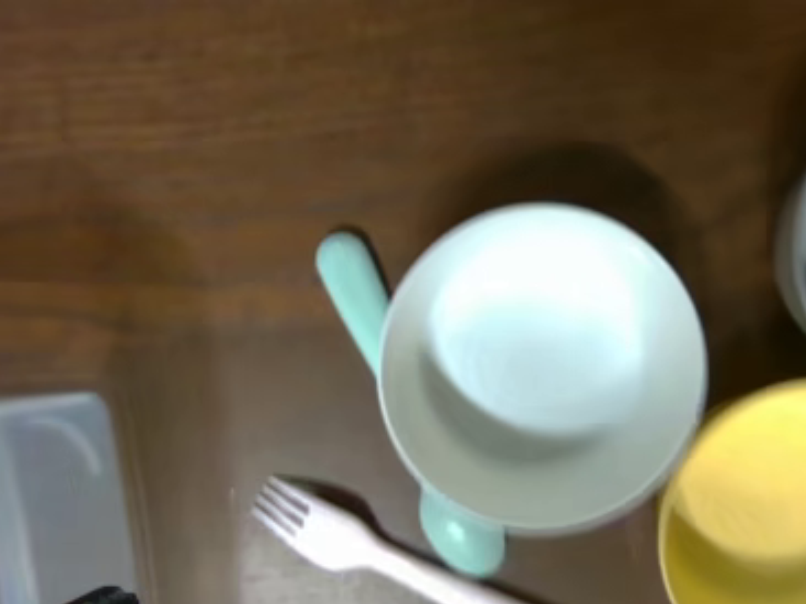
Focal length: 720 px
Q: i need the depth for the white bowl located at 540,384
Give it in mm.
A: 307 mm
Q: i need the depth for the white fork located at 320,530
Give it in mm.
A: 306 mm
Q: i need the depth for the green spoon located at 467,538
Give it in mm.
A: 310 mm
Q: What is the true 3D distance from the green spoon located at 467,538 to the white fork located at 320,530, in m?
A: 0.063 m
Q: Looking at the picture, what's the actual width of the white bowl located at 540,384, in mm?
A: 120 mm
